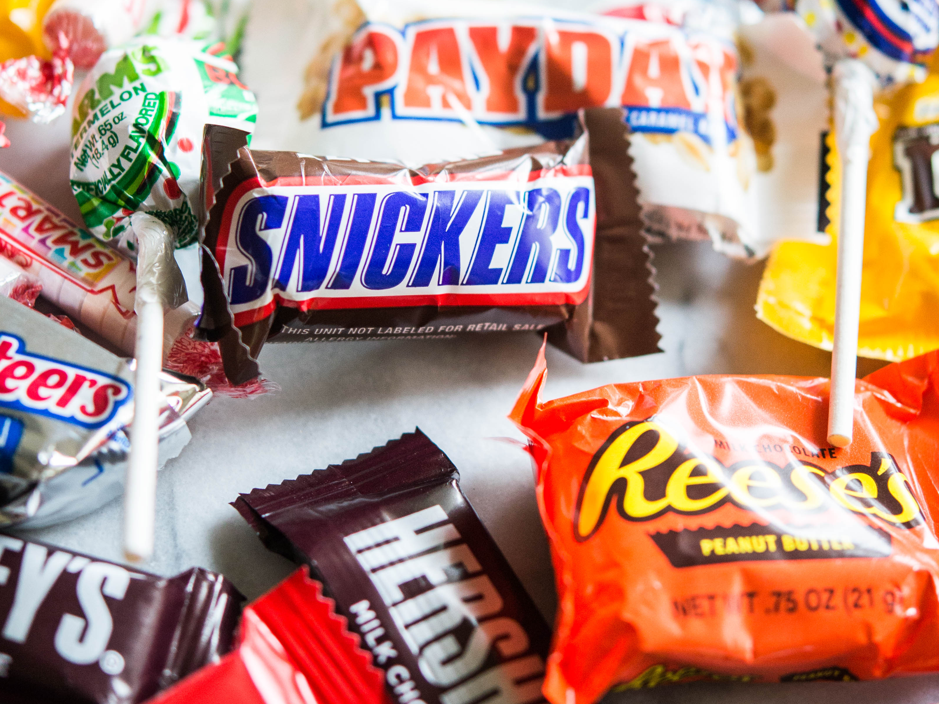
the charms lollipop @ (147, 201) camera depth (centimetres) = 27.5
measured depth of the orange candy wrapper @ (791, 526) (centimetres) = 26.4
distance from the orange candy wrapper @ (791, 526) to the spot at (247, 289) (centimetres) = 8.5
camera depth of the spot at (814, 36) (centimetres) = 30.4
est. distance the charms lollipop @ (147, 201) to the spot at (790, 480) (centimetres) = 10.3
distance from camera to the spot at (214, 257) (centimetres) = 27.2
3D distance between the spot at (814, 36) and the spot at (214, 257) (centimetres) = 10.4
